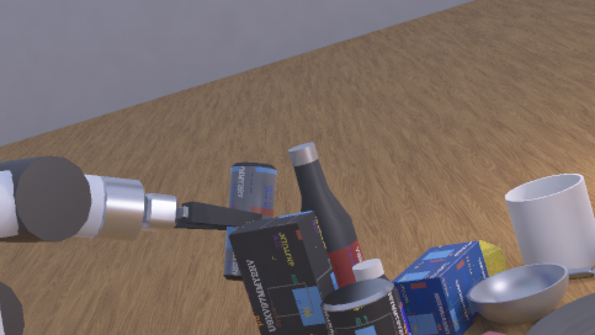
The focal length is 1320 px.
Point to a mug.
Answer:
(554, 222)

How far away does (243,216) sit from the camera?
1.474 m

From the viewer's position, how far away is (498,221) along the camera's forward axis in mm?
1805

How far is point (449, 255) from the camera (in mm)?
1446

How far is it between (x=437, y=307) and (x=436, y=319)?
1.5 centimetres

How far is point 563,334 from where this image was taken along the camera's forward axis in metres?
1.285

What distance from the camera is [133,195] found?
1433 millimetres

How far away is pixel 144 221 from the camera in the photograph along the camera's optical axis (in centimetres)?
143.6

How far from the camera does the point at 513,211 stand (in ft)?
4.950

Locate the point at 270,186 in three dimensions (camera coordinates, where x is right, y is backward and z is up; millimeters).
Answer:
(-31, -1511, -22)

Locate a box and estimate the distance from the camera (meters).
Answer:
(441, 291), 1.385 meters

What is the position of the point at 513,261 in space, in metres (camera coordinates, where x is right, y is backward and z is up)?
(0.261, -1.604, -0.114)

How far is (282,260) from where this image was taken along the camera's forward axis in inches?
53.29
